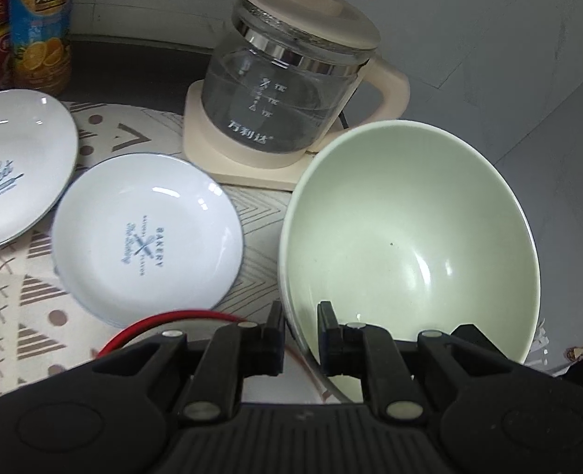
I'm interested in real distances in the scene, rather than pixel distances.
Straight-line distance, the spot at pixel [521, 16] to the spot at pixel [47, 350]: 759 millimetres.
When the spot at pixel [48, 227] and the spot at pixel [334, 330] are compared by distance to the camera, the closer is the spot at pixel [334, 330].
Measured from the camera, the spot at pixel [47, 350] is 214 millimetres away.
